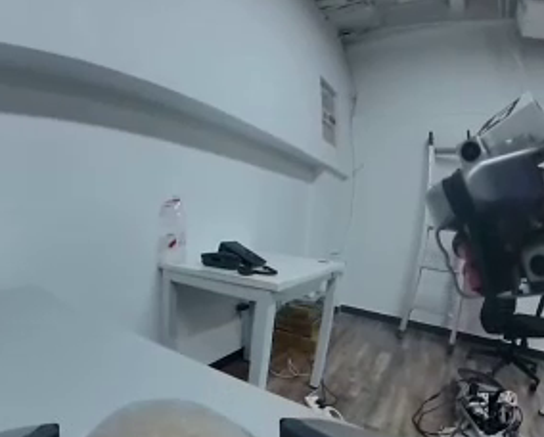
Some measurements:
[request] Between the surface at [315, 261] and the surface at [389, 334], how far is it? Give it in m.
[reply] 1.6
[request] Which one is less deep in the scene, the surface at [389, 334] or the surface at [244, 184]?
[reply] surface at [244, 184]
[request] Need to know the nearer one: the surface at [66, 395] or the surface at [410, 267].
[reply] surface at [66, 395]
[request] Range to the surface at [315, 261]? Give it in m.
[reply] 1.6
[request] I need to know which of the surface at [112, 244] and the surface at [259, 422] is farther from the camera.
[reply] surface at [112, 244]
